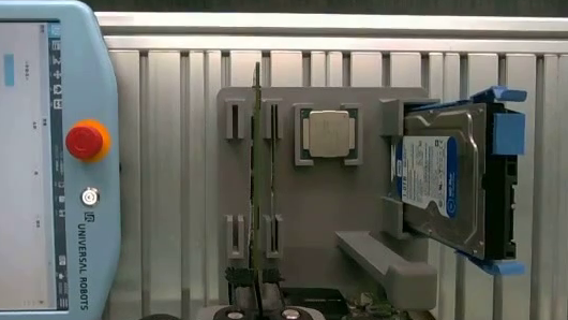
Give me the width of the square silver processor at pixel column 328, row 129, please. Use centimeters.
=> 4.9 cm
What depth would a depth sensor at the camera report for the square silver processor at pixel column 328, row 129? Use centimeters.
=> 39.8 cm
